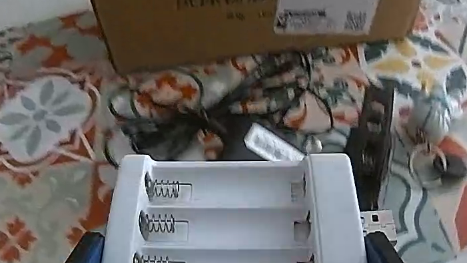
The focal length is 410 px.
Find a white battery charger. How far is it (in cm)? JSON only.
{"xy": [231, 231], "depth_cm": 12.2}
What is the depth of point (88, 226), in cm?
20.9
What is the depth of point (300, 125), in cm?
25.2
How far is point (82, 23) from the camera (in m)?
0.356
